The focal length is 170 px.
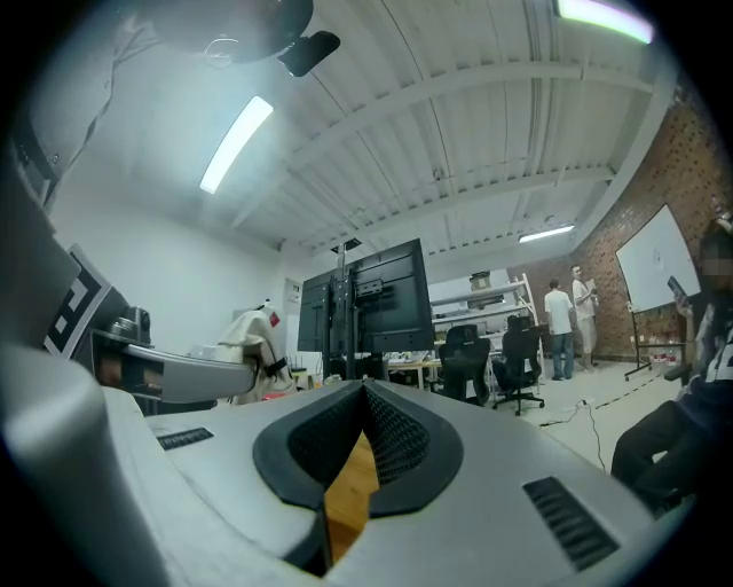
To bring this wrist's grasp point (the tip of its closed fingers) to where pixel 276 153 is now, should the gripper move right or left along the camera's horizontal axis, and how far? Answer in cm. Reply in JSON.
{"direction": "left", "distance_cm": 99.0}

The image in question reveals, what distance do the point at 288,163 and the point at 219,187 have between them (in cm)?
112.9

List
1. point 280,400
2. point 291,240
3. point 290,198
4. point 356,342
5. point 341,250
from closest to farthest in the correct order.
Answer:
point 280,400 → point 356,342 → point 341,250 → point 290,198 → point 291,240

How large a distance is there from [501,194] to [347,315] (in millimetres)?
2680

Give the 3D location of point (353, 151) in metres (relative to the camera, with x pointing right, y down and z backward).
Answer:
(-0.142, -1.570, -1.620)

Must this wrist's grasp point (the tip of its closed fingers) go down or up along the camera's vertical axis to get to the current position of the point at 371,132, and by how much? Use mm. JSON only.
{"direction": "up", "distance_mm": 1699}

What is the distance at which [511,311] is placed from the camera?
289.6 cm

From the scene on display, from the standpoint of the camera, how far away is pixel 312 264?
3.45 metres

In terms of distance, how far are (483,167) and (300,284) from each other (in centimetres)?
340.0

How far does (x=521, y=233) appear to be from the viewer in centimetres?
296.8

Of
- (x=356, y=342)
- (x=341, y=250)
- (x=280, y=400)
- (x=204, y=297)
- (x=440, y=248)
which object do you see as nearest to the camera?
(x=280, y=400)

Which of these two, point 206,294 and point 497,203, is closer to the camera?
point 206,294

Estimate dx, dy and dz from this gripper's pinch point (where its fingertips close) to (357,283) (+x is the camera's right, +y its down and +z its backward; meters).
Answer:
(-0.050, -0.113, -1.094)

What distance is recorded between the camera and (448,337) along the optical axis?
5.104 ft

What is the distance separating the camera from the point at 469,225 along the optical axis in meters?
2.88

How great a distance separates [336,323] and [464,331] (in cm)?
119.8

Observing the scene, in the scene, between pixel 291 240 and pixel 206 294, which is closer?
pixel 206 294

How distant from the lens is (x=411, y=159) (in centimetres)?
172.2

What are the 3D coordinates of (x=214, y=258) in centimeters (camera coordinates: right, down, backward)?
(-215.9, -48.4, -198.4)

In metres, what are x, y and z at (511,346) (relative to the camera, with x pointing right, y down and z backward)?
(1.857, 0.696, -1.776)

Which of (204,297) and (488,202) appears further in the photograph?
(488,202)

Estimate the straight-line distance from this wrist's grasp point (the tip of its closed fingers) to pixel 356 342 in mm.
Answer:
1051

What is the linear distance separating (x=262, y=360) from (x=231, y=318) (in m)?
2.20

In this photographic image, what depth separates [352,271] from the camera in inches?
53.89

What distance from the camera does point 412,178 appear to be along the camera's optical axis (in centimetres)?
198.5

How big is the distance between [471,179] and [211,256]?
3.79 metres

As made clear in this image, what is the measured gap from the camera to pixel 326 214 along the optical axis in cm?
258.7
